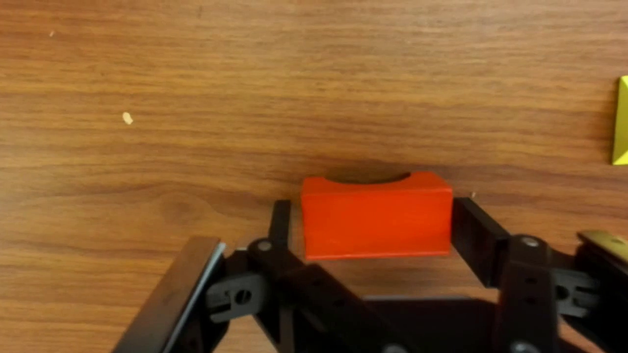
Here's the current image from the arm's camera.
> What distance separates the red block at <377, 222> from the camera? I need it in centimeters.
15.0 centimeters
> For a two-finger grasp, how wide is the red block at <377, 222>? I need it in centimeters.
3.1 centimeters
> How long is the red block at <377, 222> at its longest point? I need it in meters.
0.062 meters
